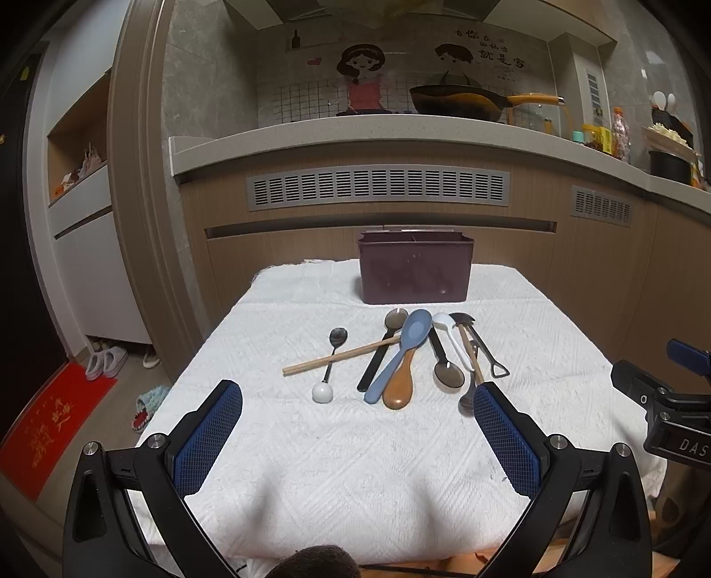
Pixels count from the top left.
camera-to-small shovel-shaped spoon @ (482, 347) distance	33 centimeters.
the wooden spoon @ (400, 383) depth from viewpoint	28 centimeters.
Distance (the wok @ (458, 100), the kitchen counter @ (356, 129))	37 centimeters.
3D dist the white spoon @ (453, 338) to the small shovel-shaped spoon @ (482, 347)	4 centimeters.
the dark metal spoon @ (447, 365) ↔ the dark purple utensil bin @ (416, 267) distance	17 centimeters.
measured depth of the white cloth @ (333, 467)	20 centimeters.
